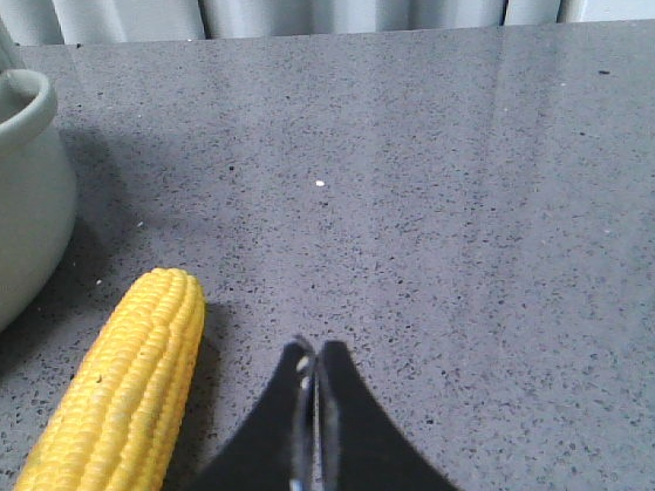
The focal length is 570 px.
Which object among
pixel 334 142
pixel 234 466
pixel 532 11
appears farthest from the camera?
pixel 532 11

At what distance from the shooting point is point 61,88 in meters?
0.515

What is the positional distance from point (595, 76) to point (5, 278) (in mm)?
457

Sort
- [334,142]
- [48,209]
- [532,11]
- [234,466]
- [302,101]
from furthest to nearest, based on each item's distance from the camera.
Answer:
[532,11]
[302,101]
[334,142]
[48,209]
[234,466]

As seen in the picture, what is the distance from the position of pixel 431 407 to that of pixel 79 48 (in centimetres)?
51.4

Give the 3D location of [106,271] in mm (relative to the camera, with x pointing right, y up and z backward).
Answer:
(-130, -15, -336)

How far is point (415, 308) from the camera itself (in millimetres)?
303

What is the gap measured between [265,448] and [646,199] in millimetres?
354

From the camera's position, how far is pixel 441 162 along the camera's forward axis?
40.2 cm

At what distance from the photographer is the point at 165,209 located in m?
0.378

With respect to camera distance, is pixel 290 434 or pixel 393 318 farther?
pixel 393 318

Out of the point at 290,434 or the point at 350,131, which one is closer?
the point at 290,434

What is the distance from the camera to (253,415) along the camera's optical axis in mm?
86

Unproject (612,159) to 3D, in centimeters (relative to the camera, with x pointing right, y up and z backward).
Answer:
(19.2, 5.8, -39.4)

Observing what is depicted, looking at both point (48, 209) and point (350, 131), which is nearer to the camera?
point (48, 209)

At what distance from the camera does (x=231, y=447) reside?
0.078 metres

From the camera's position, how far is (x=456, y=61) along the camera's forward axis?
1.694 ft

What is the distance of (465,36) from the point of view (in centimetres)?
55.4

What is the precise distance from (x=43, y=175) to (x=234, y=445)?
0.254 m

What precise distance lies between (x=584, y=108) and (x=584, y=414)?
274 millimetres

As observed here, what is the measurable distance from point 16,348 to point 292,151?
22.1cm

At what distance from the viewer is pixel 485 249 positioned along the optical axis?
1.098ft

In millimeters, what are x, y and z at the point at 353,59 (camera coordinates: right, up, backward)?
(24, 174, -532)
